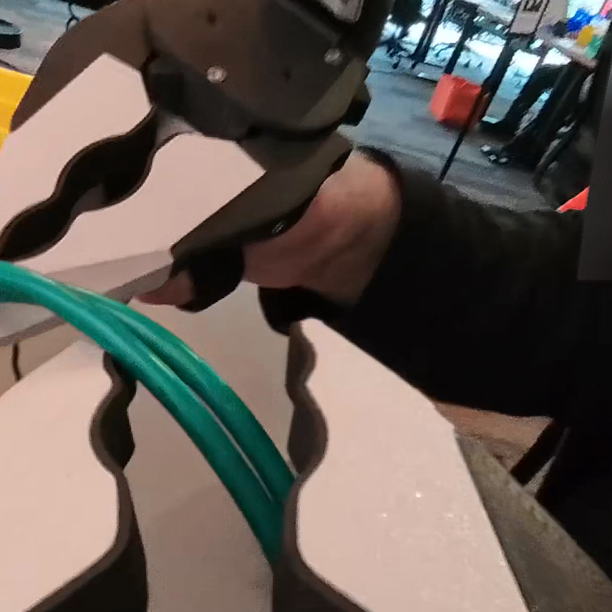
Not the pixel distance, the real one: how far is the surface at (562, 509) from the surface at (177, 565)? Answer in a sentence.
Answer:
The actual distance between the surface at (562, 509) and the surface at (177, 565) is close to 220 millimeters.
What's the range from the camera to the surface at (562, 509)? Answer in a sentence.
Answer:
Measured from the camera, the surface at (562, 509) is 344 millimeters away.
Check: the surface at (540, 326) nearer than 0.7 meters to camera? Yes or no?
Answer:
Yes.
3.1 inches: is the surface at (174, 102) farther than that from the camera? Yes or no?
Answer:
Yes.
